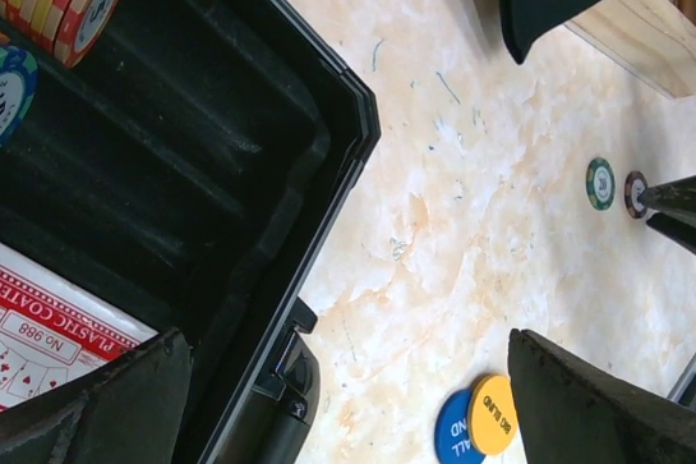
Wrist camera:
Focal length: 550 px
> In which lateral direction, left or right, does the green chip near column 599, row 170 sit relative to the gripper?
right
> How much does the wrist need to advance for the fingertips to be even with the green chip near column 599, row 170 (inches)?
9.9 in
